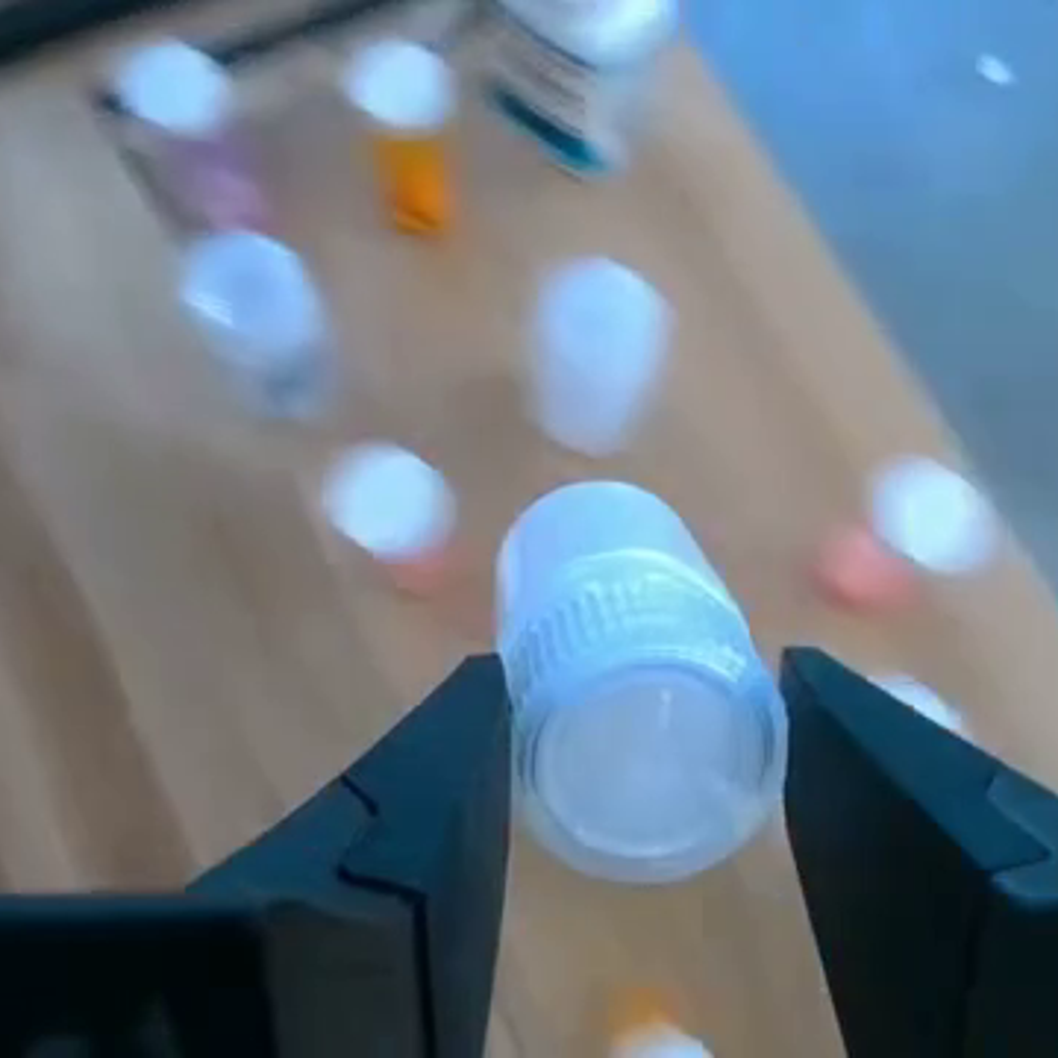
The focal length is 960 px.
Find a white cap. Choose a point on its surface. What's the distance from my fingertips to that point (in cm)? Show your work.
Where the fingertips would meet: at (649, 691), depth ≈ 10.9 cm
White cap: at (168, 77), depth ≈ 26.2 cm
Forward = object depth - fingertip depth = 26.2 - 10.9 = 15.3 cm
Right of the fingertips ≈ -11.8 cm
Down from the fingertips ≈ -14.4 cm
Straight-line distance = √(forward² + right² + down²) = √(15.3² + (-11.8)² + (-14.4)²) = 24.1 cm
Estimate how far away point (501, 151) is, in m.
0.321
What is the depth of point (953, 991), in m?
0.065
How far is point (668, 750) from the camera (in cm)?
10.0
